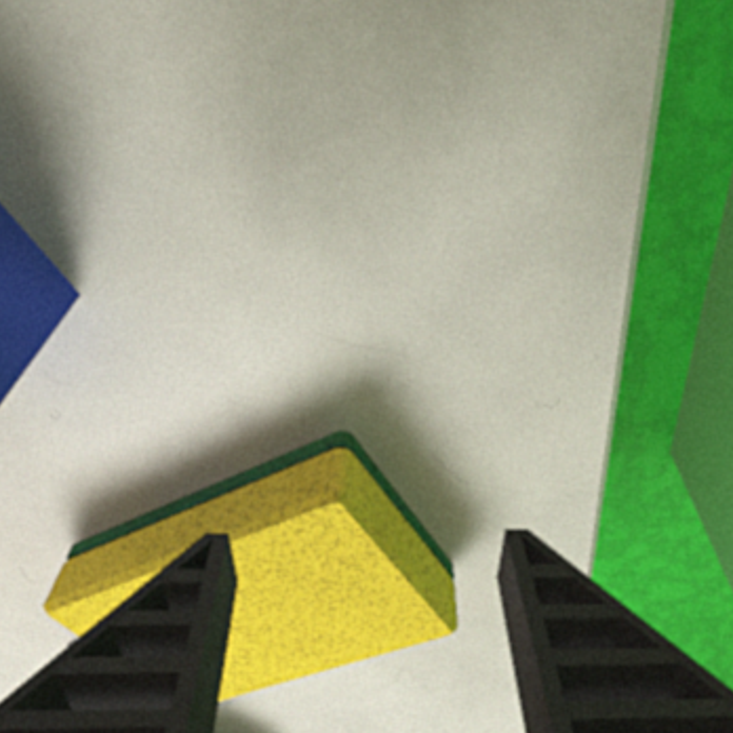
- the sponge located at (x=295, y=559) distance from fingertips: 47 millimeters.
- sideways move to the spot at (x=255, y=87): Left 19 millimeters.
- the spot at (x=150, y=378) depth along approach from fingertips: 53 millimeters.
